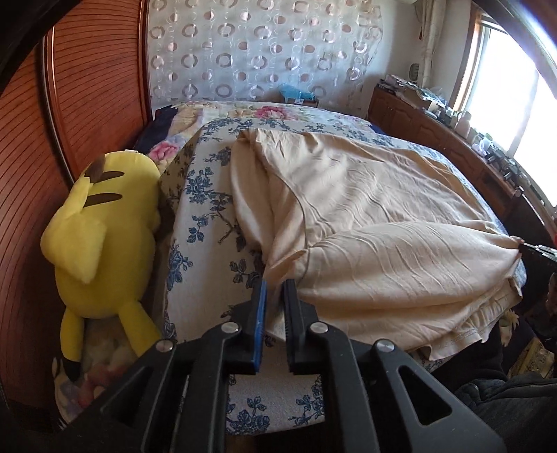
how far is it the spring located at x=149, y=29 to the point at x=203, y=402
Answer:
There isn't a spring in this view.
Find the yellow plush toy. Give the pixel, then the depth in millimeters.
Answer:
x=101, y=223, 268 millimeters
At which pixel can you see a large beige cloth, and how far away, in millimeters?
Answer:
x=376, y=216, 227 millimeters
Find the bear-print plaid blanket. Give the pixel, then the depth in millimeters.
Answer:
I don't see the bear-print plaid blanket anywhere in the frame.
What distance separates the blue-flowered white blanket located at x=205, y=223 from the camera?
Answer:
roughly 204 millimeters
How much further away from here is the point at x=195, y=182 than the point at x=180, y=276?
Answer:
roughly 79 millimeters
